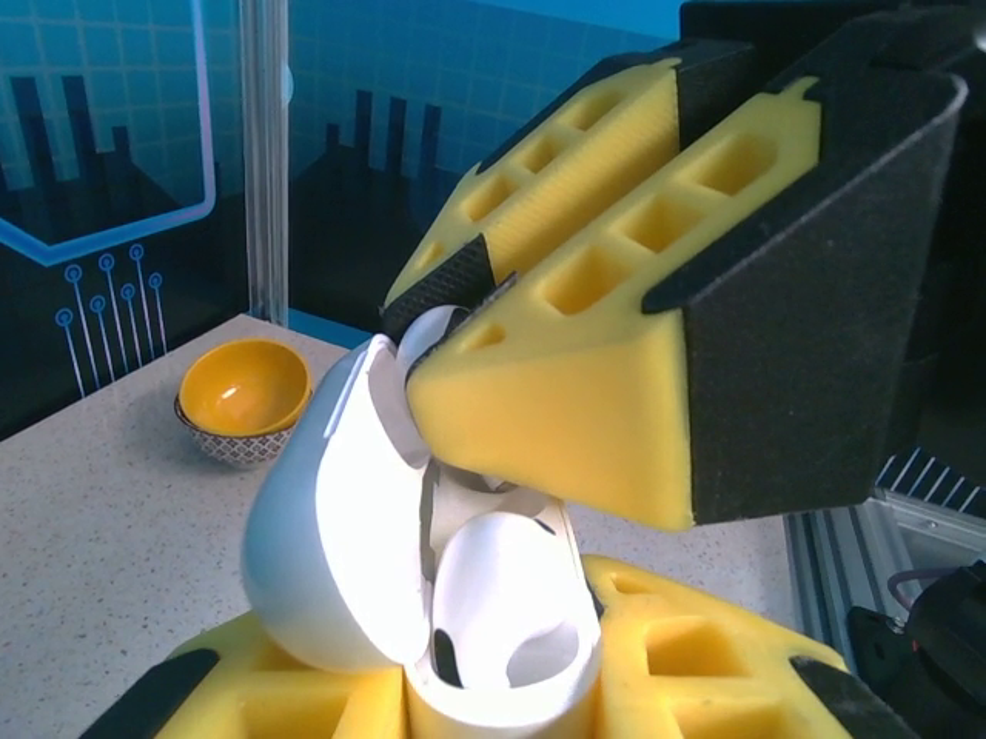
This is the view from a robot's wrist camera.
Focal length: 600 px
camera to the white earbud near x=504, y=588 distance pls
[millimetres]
roughly 60mm
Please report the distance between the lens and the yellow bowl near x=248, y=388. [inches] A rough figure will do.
roughly 23in
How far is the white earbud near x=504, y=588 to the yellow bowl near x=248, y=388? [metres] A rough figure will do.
roughly 0.56m
